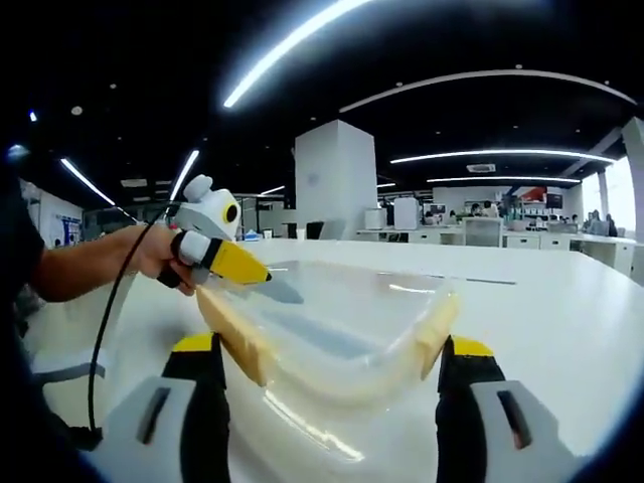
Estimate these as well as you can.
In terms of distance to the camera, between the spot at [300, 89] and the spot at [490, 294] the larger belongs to the spot at [300, 89].
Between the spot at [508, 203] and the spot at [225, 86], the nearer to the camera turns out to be the spot at [225, 86].
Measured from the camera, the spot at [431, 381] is 0.13 m away.
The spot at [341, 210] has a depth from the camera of 3.05 m.
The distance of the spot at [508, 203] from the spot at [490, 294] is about 5.60 m.
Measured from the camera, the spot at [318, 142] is 3.25 m away.
